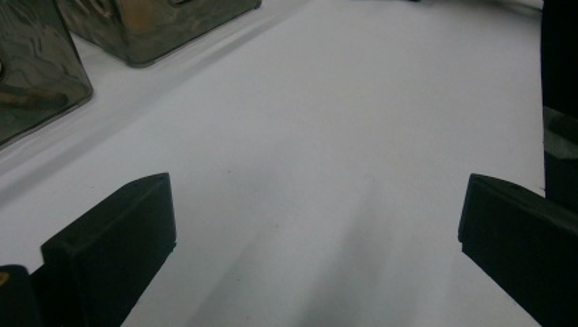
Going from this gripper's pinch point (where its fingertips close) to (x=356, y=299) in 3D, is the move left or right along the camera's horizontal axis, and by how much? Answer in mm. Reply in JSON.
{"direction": "right", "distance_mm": 19}

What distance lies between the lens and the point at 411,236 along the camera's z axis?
0.150 m

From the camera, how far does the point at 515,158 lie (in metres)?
0.201

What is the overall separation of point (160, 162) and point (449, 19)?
0.354 meters

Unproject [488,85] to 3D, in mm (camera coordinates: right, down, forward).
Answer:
(177, -69, 258)

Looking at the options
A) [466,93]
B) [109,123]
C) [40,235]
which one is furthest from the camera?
[466,93]

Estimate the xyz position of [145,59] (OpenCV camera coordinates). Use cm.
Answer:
(-9.5, -6.9, 19.7)

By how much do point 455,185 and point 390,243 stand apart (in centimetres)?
6.4

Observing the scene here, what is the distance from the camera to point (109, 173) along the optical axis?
5.75 inches

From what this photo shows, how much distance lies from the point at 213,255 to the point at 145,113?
99 mm

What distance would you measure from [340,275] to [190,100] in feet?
0.449

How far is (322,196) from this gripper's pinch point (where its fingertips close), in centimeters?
4.6

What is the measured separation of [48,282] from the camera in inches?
2.07

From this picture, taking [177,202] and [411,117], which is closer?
[177,202]

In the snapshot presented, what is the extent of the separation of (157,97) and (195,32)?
7.0cm

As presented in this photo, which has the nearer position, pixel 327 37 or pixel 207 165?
pixel 207 165

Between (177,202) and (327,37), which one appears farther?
(327,37)

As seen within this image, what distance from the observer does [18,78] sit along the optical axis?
0.446ft

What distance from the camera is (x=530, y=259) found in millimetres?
65

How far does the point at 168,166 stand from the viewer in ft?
0.505

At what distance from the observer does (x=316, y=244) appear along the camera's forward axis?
0.139m

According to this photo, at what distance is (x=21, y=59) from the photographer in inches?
5.25

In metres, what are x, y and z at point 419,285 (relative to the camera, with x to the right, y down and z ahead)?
(0.060, 0.056, 0.134)

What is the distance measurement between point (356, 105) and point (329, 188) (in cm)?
7.8

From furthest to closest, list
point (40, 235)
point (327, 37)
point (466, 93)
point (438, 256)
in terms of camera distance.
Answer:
point (327, 37) > point (466, 93) > point (438, 256) > point (40, 235)

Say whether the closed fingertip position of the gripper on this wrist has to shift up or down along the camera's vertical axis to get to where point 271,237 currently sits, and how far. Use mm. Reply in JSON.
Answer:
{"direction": "down", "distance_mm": 28}

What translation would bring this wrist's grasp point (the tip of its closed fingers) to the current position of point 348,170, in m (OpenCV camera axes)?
(0.024, -0.002, 0.059)
